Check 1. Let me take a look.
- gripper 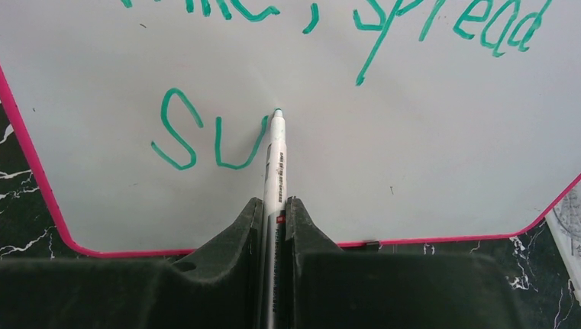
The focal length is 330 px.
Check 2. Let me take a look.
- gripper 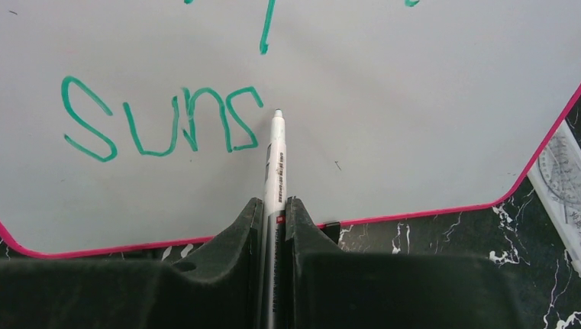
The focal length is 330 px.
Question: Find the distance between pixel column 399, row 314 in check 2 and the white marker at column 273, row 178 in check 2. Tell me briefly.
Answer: roughly 12.0 cm

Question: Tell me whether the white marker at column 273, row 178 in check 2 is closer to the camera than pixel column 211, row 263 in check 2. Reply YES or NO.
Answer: NO

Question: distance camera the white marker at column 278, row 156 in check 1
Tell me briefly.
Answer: 16.1 cm, roughly.

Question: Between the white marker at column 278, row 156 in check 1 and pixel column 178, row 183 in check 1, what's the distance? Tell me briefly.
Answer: Just about 8.8 cm.

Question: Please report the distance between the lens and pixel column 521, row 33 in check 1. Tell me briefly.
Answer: Around 18.4 cm.

